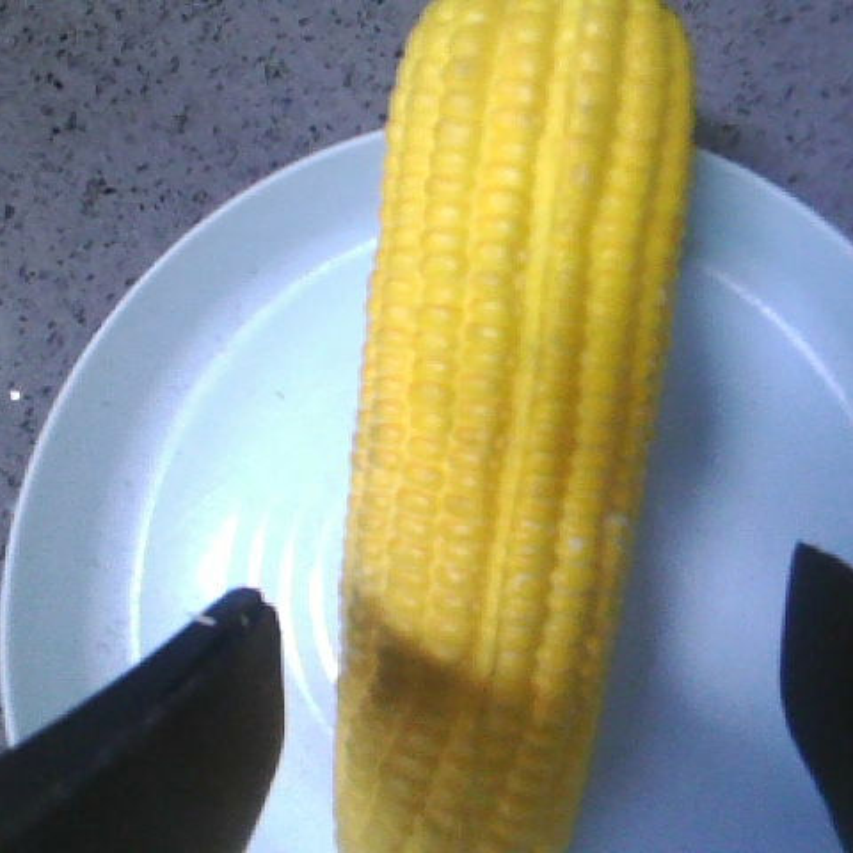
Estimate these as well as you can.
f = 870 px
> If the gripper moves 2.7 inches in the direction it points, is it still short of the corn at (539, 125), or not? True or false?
false
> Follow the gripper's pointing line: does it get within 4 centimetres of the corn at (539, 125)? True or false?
false
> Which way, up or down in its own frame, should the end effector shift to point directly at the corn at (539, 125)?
up
